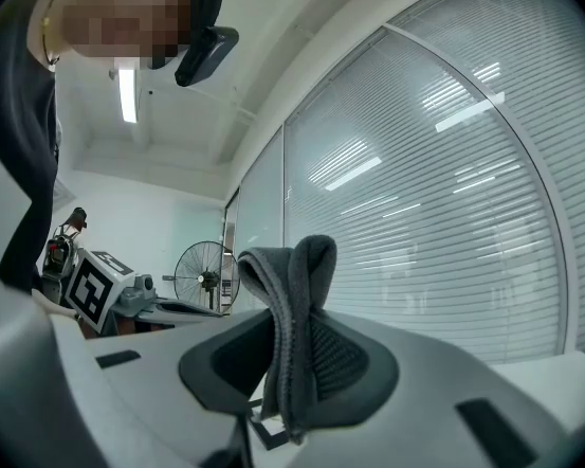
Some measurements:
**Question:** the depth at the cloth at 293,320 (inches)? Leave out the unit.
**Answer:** 3.7

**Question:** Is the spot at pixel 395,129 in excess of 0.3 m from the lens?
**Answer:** Yep.

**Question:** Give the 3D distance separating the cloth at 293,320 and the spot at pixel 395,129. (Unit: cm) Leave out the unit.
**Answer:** 66.8

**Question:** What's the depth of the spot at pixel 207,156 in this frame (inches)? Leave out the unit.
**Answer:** 105.0

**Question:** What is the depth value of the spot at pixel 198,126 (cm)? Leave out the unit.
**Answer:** 209.1

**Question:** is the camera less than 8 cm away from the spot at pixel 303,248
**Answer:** Nope.

